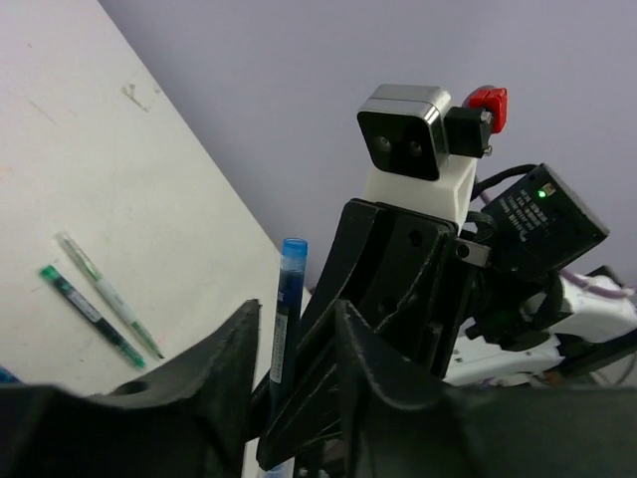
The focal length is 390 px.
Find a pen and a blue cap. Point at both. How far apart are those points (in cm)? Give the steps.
Pen: pixel (50, 274), depth ≈ 31.0 cm
Blue cap: pixel (295, 248), depth ≈ 14.3 cm
Offset across the image ≈ 21.2 cm
Depth offset = 31.0 - 14.3 = 16.7 cm
Distance = √(offset across the image² + depth offset²) = √(21.2² + 16.7²) = 27.0 cm
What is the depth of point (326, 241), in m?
0.740
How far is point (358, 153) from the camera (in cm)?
67.4
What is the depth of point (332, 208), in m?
0.715
